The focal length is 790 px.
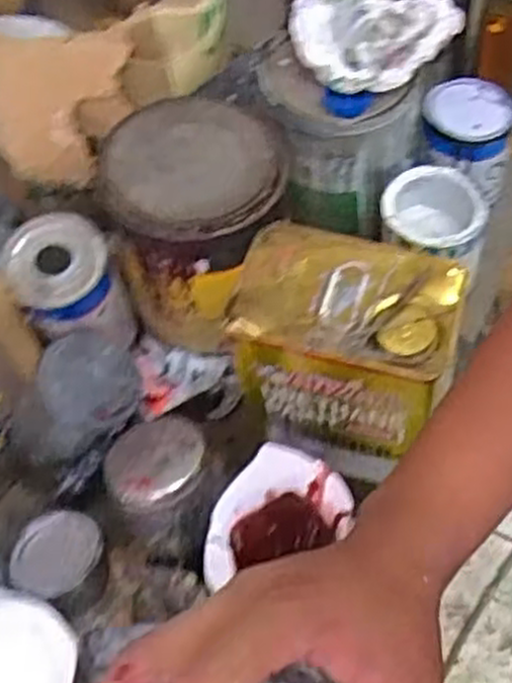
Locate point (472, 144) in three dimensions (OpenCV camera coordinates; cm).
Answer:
(23.7, -21.7, 83.1)

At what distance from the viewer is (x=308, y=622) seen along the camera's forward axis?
31.2 centimetres

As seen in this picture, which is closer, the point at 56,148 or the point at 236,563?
the point at 236,563

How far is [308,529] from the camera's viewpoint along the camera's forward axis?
2.113 feet

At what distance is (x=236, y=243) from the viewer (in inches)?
26.93

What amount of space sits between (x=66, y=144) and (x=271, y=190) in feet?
0.666

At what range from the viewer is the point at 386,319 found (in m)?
0.567

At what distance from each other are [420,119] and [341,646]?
25.70 inches

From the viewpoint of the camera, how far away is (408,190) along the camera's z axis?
33.25 inches

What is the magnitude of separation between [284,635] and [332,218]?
579 mm

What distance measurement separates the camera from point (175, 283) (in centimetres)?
74.6

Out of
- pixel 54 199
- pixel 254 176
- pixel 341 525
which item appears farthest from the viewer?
pixel 54 199

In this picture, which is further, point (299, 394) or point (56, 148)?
point (56, 148)

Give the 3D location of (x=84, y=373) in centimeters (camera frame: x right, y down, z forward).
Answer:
(-13.9, 2.3, 68.8)

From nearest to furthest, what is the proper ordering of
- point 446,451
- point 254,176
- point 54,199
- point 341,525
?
point 446,451 < point 341,525 < point 254,176 < point 54,199

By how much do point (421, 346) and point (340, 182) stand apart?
302 mm

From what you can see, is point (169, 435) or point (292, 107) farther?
point (292, 107)

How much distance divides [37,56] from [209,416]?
383 mm

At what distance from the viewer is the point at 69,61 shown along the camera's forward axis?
694mm

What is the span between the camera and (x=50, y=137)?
74.5 cm

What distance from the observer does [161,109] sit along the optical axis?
28.85 inches

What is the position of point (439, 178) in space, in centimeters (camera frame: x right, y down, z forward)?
(19.8, -17.6, 82.6)

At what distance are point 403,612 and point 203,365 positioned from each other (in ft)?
1.724
